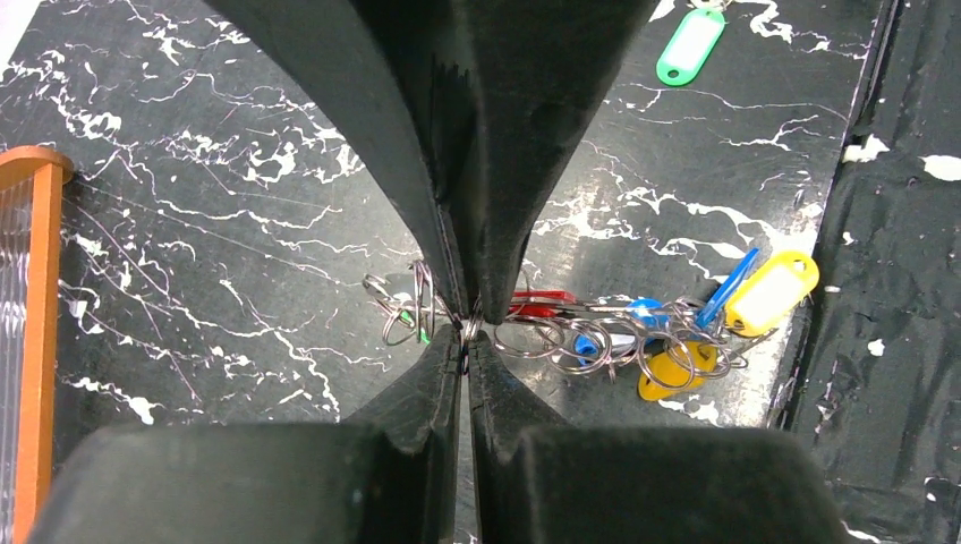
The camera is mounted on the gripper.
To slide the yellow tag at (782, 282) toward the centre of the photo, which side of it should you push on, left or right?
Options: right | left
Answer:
right
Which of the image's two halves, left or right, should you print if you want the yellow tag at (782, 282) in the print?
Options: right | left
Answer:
right
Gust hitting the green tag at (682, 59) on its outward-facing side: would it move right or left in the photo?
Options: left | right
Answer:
left
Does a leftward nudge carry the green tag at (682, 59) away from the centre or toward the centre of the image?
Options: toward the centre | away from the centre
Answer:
toward the centre
